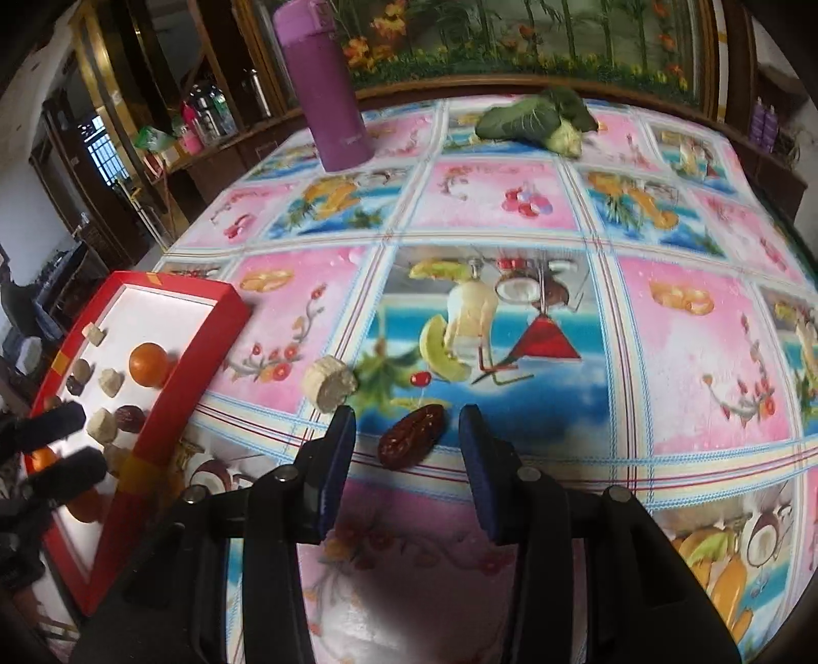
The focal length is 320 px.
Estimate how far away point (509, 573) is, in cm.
8.5
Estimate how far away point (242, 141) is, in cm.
104.9
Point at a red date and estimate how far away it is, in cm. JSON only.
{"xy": [404, 446], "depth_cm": 11.5}
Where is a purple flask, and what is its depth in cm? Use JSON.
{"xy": [350, 137], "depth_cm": 29.7}
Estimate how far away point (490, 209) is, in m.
0.216
